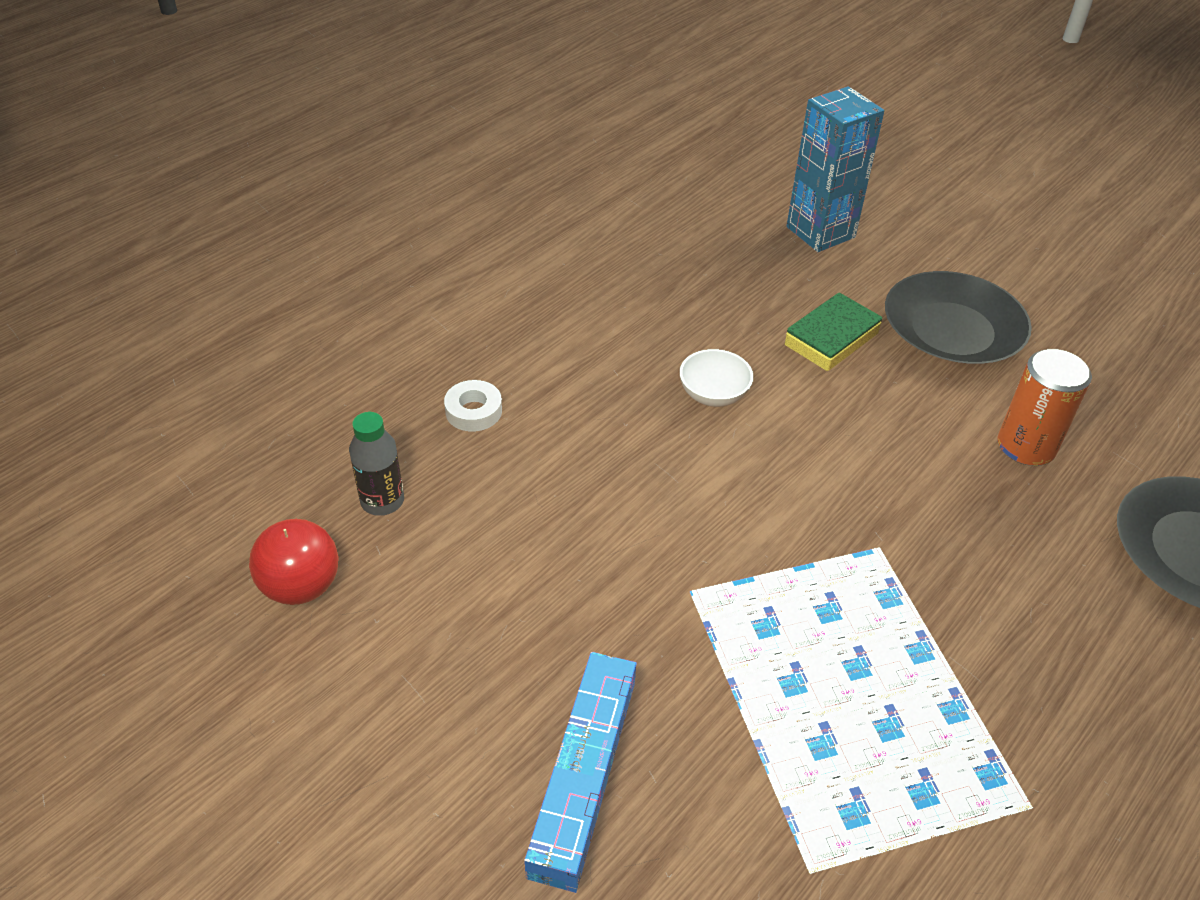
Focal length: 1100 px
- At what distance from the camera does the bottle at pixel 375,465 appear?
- 1108 mm
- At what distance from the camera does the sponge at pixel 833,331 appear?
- 1343 mm
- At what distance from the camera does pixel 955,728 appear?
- 1004 mm
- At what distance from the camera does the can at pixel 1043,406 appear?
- 1166 mm
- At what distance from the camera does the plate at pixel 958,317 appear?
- 1402 mm
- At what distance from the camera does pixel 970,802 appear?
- 955 mm
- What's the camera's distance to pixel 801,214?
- 1496 mm
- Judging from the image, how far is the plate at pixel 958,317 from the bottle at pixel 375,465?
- 766 mm
